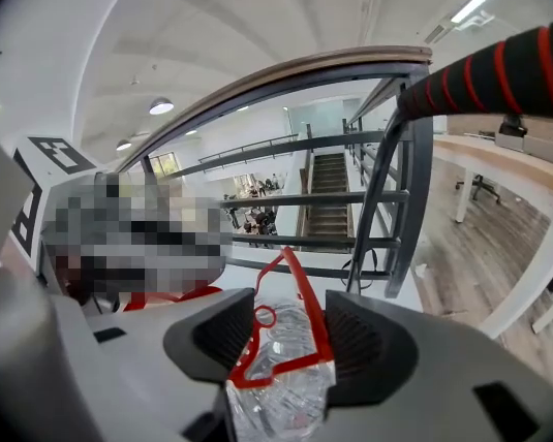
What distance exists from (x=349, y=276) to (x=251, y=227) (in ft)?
19.000

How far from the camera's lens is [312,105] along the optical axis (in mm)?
5383

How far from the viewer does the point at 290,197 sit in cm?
54.4

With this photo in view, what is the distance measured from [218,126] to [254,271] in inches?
316.18

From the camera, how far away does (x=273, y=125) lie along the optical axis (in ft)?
19.790

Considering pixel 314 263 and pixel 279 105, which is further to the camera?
pixel 279 105

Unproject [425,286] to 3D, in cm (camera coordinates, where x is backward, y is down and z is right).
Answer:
(-64.3, 38.9, 84.6)

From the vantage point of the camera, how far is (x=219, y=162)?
0.582 meters

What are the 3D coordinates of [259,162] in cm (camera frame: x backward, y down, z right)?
(-696.7, -270.0, -78.5)

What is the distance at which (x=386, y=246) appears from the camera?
0.489 metres

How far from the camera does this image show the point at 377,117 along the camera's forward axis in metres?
4.222

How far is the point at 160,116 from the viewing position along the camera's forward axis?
15.655 ft

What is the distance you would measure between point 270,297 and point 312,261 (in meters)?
0.368

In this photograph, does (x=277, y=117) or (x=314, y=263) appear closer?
(x=314, y=263)

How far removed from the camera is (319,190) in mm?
5158

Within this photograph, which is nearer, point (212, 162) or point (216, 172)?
point (212, 162)

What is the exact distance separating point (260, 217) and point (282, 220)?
240.7 centimetres

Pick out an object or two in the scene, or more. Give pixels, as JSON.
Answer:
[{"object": "red carry handle", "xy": [303, 294]}]
